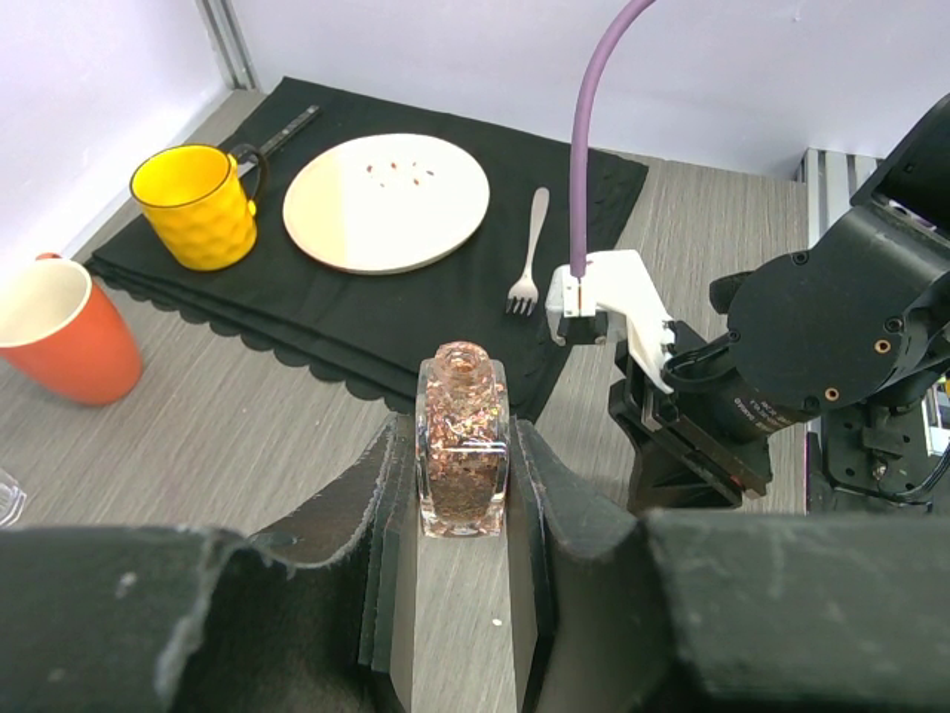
the glitter polish bottle at (463,389) est. width: 0.02 m.
the glitter polish bottle at (463,389) measured length: 0.05 m.
Distance (the fork at (523,296), the plate at (383,204)): 0.19 m.
